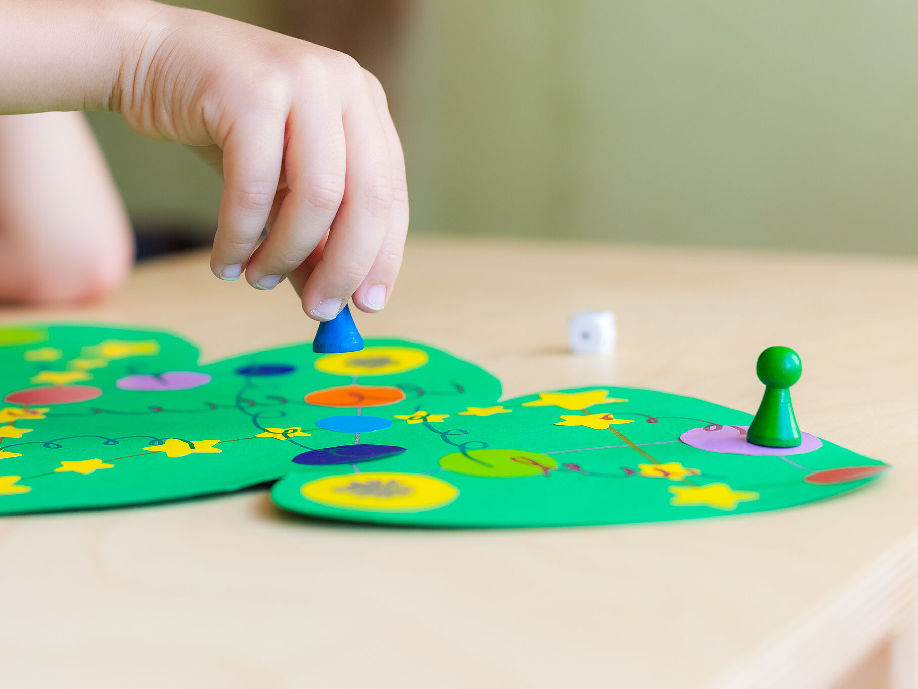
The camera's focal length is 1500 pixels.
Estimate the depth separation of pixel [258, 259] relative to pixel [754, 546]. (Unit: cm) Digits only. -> 8.0
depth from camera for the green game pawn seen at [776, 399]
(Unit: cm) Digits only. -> 34.8
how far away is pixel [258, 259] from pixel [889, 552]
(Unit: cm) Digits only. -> 17.0
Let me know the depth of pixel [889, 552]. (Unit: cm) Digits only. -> 30.1
